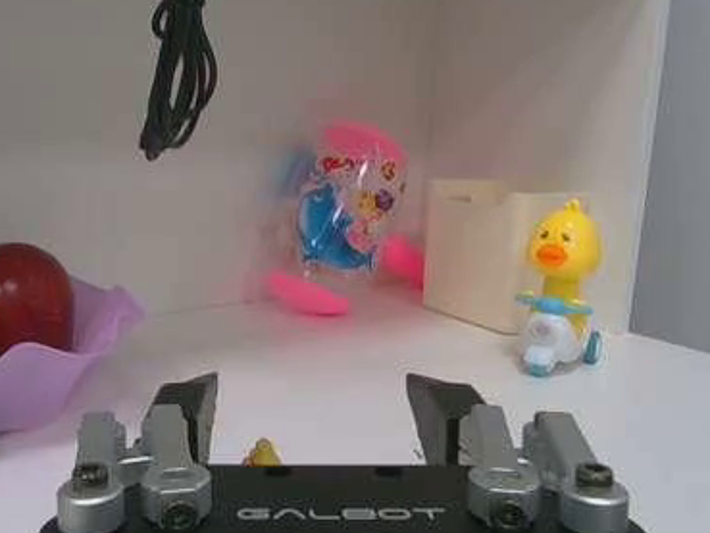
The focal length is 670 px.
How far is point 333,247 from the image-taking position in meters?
0.649

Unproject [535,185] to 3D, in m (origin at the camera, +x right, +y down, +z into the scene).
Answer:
(0.198, -0.091, 0.754)

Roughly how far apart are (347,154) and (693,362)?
1.204ft

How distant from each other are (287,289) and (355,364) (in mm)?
145

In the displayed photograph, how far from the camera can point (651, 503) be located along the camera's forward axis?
1.263ft

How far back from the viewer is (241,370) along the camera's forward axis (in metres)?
0.511

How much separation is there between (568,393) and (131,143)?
0.408 m

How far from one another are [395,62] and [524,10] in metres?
0.151

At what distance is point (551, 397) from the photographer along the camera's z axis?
1.711ft

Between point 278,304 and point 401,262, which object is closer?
point 278,304

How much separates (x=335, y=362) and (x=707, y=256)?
0.526m

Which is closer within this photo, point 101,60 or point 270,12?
point 101,60

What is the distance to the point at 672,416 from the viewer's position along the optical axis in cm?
50.7

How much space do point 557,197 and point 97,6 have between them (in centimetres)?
46.5

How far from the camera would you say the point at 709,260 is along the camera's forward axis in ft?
2.744

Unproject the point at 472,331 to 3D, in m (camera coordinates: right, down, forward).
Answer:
(0.111, 0.061, 0.667)

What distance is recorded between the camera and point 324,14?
65.7 cm

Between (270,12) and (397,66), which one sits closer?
(270,12)

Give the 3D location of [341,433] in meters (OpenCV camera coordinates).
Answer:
(-0.010, 0.103, 0.428)

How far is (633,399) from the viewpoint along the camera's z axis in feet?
1.748

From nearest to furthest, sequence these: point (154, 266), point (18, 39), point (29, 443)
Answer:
1. point (29, 443)
2. point (18, 39)
3. point (154, 266)

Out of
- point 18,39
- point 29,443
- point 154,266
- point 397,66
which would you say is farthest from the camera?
point 397,66

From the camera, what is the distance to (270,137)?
657 millimetres
